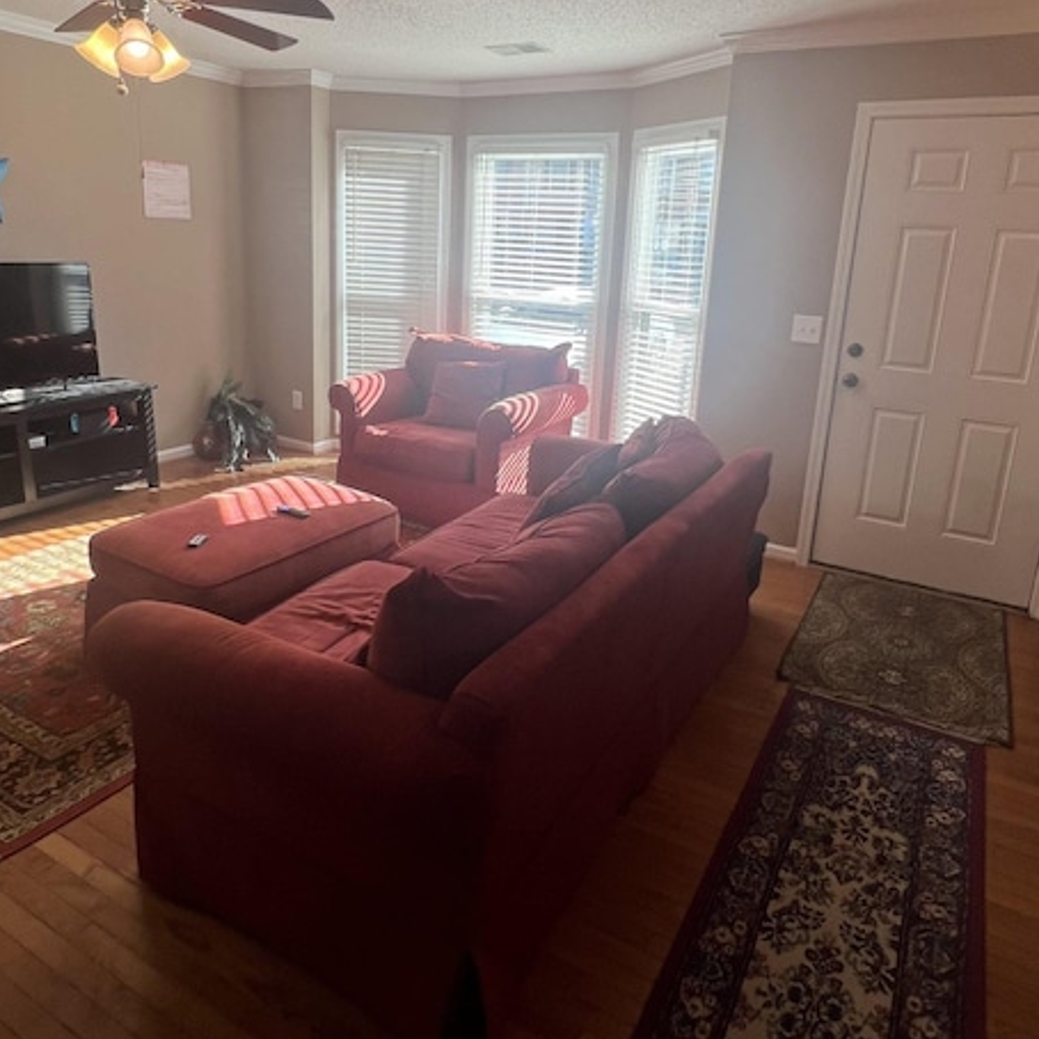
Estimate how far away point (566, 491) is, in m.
2.505
